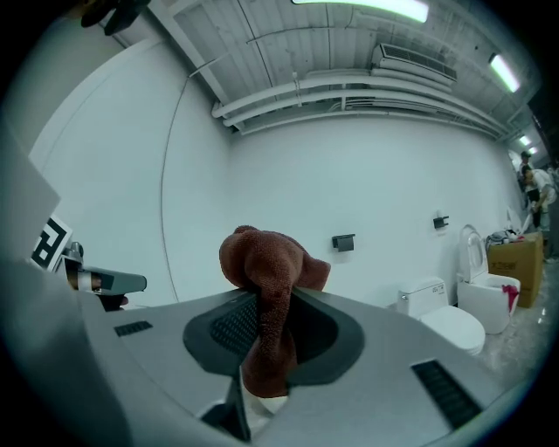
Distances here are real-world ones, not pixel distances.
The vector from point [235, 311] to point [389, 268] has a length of 55.0 inches.
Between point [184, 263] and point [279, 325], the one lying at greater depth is point [184, 263].
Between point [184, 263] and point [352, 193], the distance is 59.4 inches.
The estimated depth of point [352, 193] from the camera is 45.2 inches.
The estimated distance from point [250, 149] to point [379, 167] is 59.6 inches.
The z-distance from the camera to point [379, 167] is 43.9 inches.
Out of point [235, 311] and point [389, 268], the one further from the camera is point [389, 268].
